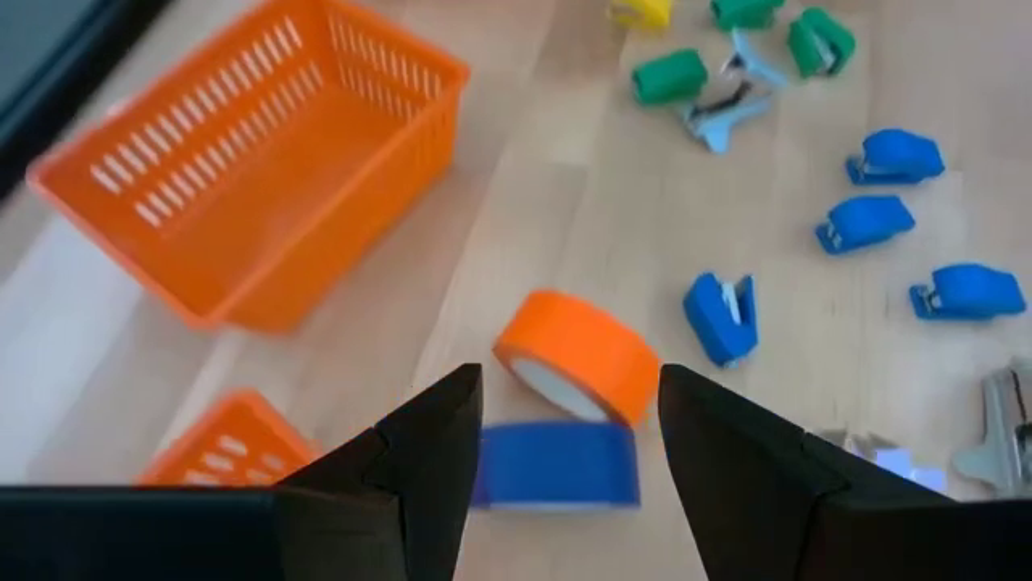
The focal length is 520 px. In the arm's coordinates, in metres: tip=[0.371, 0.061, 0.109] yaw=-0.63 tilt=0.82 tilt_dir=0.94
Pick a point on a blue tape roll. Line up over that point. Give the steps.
Blue tape roll: at (555, 467)
Spot straight below the gripper: (554, 442)
Offset right in the picture: about -0.001 m
Offset up in the picture: about -0.008 m
Picture right, in the arm's axes = (cos(yaw), sin(yaw)) = (cos(-0.63), sin(-0.63)) = (0.808, -0.589)
Picture up, in the arm's axes = (-sin(yaw), cos(yaw)) = (0.589, 0.808)
Move = offset right * picture right + offset up * picture up = -0.001 * (0.808, -0.589) + (-0.008) * (0.589, 0.808) = (-0.006, -0.006) m
New position = tip + move = (0.371, 0.061) + (-0.006, -0.006) = (0.365, 0.055) m
Length of the move = sqrt((-0.006)^2 + (-0.006)^2) = 0.008 m
Lined up already (within 0.02 m)? 0.008 < 0.02, so yes
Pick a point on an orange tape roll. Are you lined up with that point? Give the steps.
Orange tape roll: at (579, 357)
Spot straight below the gripper: (554, 442)
Offset right in the picture: about 0.009 m
Offset up in the picture: about 0.027 m
Picture right, in the arm's axes = (cos(yaw), sin(yaw)) = (cos(-0.63), sin(-0.63)) = (0.808, -0.589)
Picture up, in the arm's axes = (-sin(yaw), cos(yaw)) = (0.589, 0.808)
Move = offset right * picture right + offset up * picture up = 0.009 * (0.808, -0.589) + 0.027 * (0.589, 0.808) = (0.023, 0.017) m
New position = tip + move = (0.371, 0.061) + (0.023, 0.017) = (0.394, 0.078) m
Length of the move = sqrt(0.023^2 + 0.017^2) = 0.029 m
Lined up (within 0.02 m)? 0.029 >= 0.02, so no
